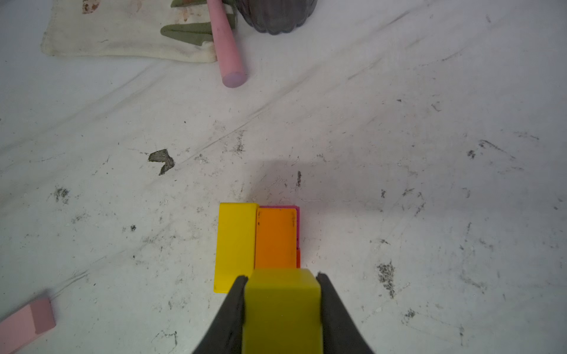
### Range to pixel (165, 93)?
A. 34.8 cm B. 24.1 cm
B

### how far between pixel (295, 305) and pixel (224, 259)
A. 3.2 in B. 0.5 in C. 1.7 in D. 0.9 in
A

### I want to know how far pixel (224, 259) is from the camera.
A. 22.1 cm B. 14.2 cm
B

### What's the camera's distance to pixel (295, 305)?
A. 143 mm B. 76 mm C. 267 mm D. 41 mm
B

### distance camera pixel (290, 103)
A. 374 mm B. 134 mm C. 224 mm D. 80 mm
C

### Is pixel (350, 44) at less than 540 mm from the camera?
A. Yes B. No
A

